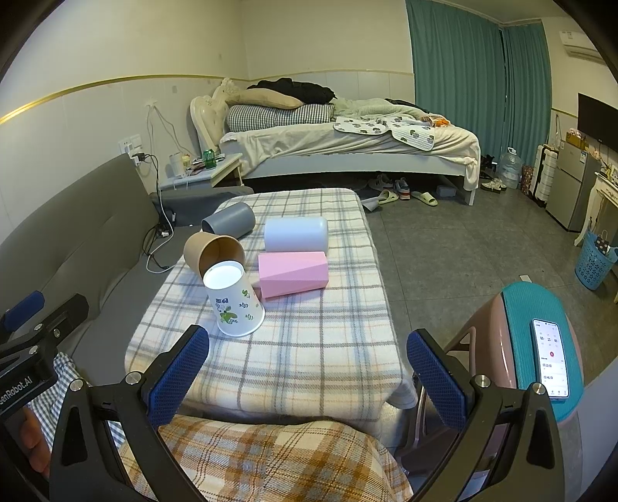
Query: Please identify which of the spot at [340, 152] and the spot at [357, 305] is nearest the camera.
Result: The spot at [357, 305]
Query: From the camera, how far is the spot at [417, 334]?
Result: Approximately 0.10 metres
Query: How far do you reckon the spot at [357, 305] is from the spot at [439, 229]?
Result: Approximately 1.32 metres
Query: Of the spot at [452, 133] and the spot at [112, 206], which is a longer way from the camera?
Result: The spot at [452, 133]
